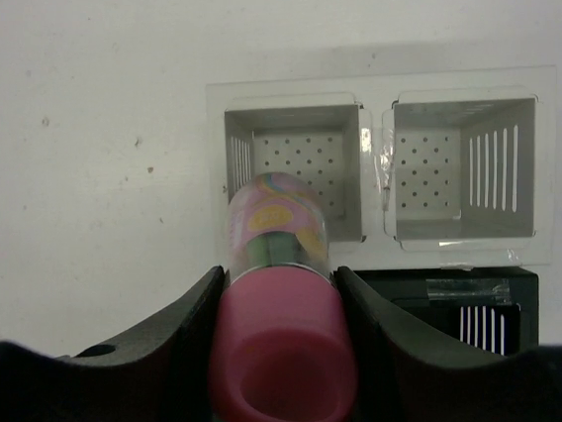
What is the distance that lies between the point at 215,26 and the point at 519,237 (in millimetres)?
290

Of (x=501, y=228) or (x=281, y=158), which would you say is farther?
(x=281, y=158)

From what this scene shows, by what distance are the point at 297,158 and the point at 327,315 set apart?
23.1 centimetres

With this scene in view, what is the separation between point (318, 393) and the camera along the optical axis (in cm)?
9.8

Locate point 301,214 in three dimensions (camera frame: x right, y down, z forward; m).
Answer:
(0.008, 0.001, 0.146)

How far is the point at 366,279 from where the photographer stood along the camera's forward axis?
21.9 cm

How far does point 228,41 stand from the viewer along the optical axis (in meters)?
0.342

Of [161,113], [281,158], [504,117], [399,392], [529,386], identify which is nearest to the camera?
[529,386]

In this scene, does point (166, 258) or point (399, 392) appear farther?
point (166, 258)

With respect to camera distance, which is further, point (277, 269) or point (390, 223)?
point (390, 223)

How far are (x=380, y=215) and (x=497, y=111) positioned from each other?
0.102 metres

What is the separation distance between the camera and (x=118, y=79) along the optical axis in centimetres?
35.2

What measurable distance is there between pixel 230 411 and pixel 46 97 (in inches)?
14.30

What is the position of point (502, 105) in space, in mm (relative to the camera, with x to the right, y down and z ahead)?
(127, -60, 220)

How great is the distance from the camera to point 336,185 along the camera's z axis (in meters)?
0.323

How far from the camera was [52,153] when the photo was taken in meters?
0.361

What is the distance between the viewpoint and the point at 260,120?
246 millimetres

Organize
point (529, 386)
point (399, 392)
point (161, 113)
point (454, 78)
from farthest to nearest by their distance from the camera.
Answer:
point (161, 113)
point (454, 78)
point (399, 392)
point (529, 386)

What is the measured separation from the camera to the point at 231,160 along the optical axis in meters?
0.227

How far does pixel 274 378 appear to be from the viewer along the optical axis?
0.316 ft

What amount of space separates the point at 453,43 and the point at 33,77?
376 millimetres

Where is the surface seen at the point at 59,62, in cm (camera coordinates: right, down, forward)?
(-20.1, -13.4, 35.5)

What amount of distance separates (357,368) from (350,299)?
0.020 metres
